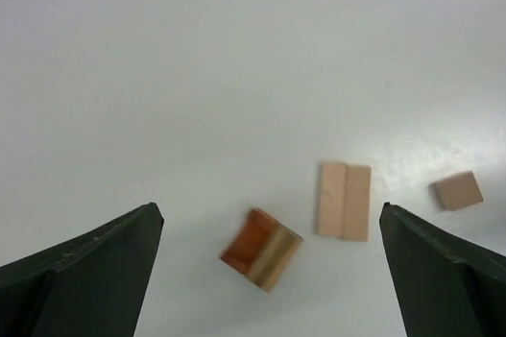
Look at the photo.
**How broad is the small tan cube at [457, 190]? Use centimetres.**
Roughly 4.1 cm.

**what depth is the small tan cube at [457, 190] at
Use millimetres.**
It's roughly 373 mm from the lens.

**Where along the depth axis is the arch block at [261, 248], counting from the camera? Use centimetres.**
Maybe 37.4 cm.

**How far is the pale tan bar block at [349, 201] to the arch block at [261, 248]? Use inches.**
Estimated: 4.0 in.

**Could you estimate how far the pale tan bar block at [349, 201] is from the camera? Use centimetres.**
Estimated at 38.3 cm.

